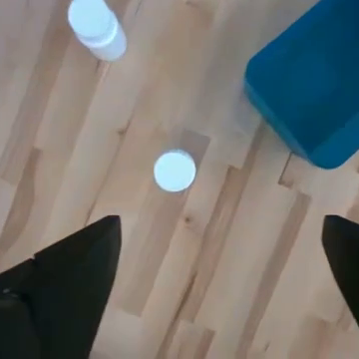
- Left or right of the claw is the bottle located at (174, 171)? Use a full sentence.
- From the hand's current position, the bottle located at (174, 171) is to the left.
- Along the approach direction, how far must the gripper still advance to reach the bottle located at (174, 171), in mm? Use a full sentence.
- The fingertips would draw even with the bottle located at (174, 171) after a forward move of 173 mm.
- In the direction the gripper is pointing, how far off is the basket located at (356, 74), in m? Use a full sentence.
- The axial distance from the jaws to the basket located at (356, 74) is 0.272 m.
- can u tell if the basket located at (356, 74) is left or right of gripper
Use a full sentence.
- With the gripper as reference, the basket located at (356, 74) sits to the right.
